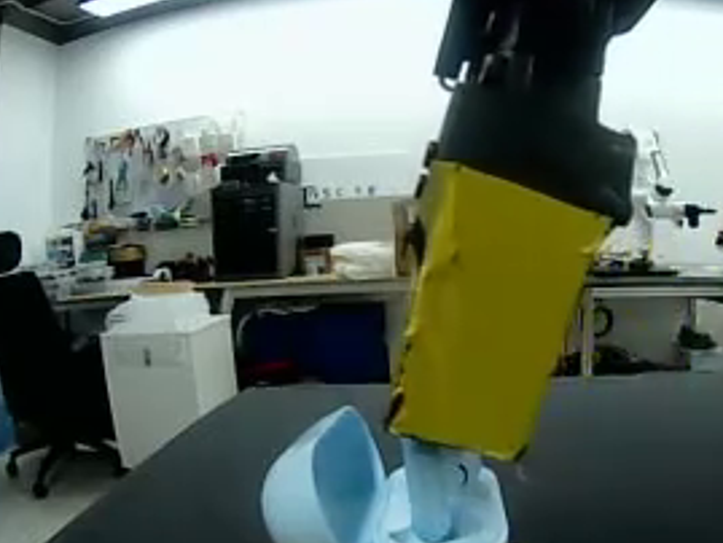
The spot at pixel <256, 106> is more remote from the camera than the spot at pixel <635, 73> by 0.44 metres.
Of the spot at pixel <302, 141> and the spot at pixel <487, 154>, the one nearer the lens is the spot at pixel <487, 154>.
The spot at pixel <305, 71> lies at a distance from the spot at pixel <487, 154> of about 3.34 metres.
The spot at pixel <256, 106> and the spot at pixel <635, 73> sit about 2.17 metres from each other.
